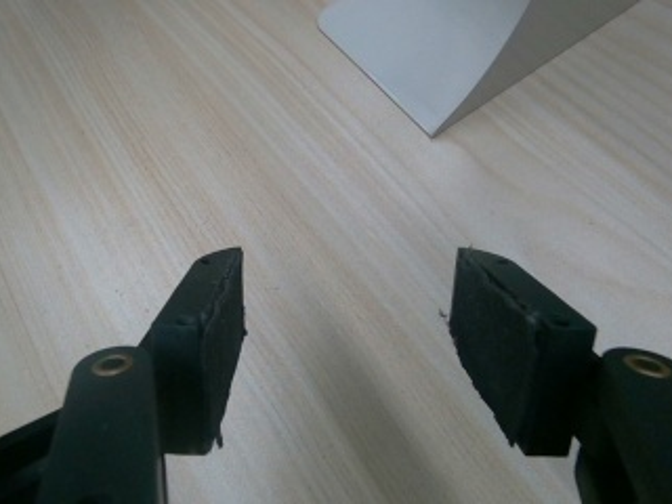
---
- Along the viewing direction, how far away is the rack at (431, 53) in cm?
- 19.5cm
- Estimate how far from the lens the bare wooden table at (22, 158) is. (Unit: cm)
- 18.9cm
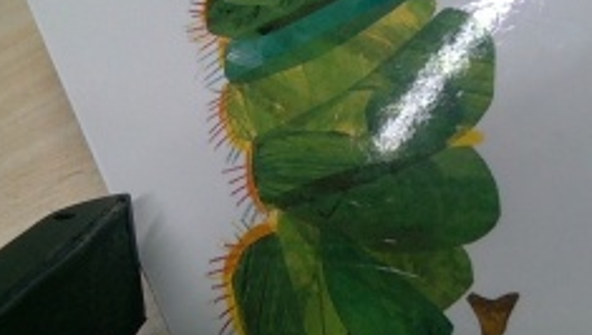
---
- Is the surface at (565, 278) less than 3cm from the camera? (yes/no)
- No
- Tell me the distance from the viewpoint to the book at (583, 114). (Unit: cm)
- 6.0cm
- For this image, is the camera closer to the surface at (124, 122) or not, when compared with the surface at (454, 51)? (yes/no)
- No
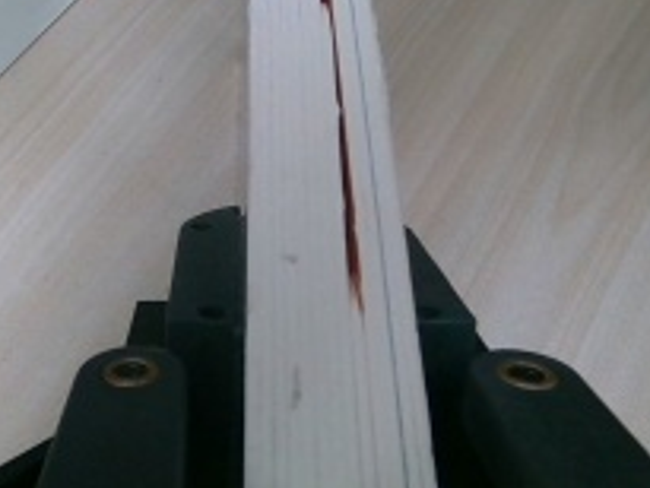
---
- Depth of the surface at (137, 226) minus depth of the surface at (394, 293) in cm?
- 12.8cm
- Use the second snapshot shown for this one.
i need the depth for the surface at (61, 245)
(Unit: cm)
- 7.4cm
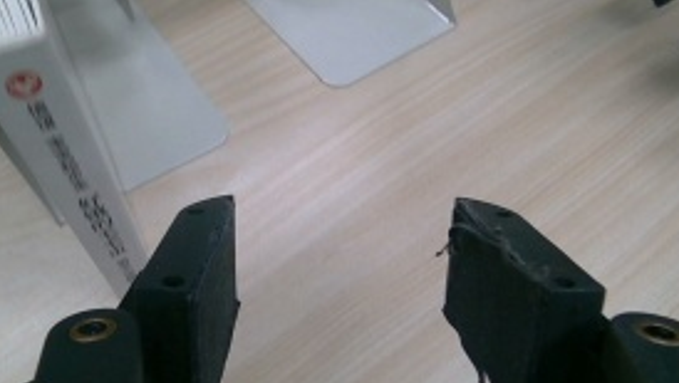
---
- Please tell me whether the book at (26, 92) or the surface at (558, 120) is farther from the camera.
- The surface at (558, 120)
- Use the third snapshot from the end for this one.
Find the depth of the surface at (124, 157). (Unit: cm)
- 9.9cm
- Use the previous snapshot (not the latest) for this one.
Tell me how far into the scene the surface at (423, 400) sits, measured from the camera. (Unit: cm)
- 7.4cm
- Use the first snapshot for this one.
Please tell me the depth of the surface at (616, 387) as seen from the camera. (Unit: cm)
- 6.4cm
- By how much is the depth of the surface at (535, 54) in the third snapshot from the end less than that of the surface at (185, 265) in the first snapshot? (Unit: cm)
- 9.7cm
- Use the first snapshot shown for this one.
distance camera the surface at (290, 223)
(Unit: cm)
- 17.0cm
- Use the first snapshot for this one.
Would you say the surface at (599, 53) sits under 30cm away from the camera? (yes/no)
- Yes
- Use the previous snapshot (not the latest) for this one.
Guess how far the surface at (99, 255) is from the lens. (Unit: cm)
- 20.3cm
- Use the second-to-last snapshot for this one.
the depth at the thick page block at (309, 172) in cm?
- 8.9cm
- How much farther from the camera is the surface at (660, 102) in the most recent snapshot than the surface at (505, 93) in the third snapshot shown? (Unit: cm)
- 4.0cm
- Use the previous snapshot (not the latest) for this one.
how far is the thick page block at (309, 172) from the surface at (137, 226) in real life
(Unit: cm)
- 13.2cm
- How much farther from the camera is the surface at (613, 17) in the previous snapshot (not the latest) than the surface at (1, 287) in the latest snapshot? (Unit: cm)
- 7.1cm
